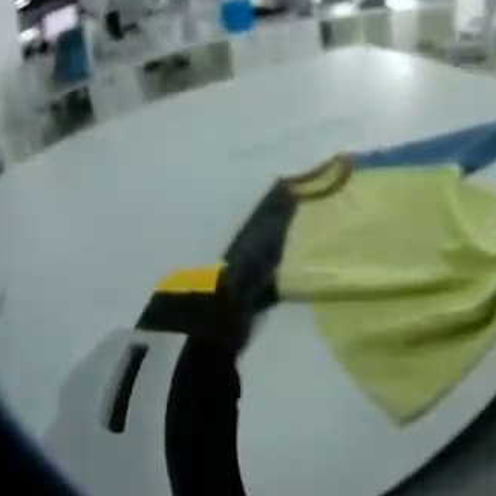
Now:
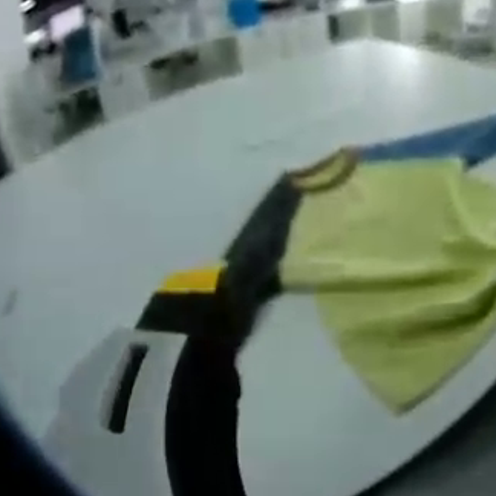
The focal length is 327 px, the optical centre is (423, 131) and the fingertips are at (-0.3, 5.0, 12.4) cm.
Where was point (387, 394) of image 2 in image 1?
[390, 404]
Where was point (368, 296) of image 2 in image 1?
[367, 304]
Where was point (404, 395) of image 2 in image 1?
[408, 406]
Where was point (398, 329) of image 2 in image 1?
[400, 338]
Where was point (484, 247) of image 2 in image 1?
[485, 254]
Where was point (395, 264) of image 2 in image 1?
[394, 272]
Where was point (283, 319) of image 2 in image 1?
[280, 328]
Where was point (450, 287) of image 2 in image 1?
[451, 295]
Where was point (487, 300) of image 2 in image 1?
[490, 309]
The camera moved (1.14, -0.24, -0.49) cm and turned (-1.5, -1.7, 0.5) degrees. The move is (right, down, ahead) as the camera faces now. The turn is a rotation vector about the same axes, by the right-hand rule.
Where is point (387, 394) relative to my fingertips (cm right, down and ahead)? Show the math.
In image 1: (390, 404)
Lens distortion: too large to triangulate
Depth ≈ 21.0 cm
Right of the camera ≈ -3.1 cm
Down from the camera ≈ 22.4 cm
From the fingertips = (right, down, depth) - fingertips = (-3.1, 22.4, 21.0) - (-0.3, 5.0, 12.4) = (-2.8, 17.4, 8.6) cm
Would the fingertips close on that exact spot? no
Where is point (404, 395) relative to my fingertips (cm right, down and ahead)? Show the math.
In image 1: (408, 406)
Lens distortion: too large to triangulate
Depth ≈ 20.9 cm
Right of the camera ≈ -1.6 cm
Down from the camera ≈ 22.4 cm
From the fingertips = (right, down, depth) - fingertips = (-1.6, 22.4, 20.9) - (-0.3, 5.0, 12.4) = (-1.3, 17.4, 8.5) cm
Would the fingertips close on that exact spot? no
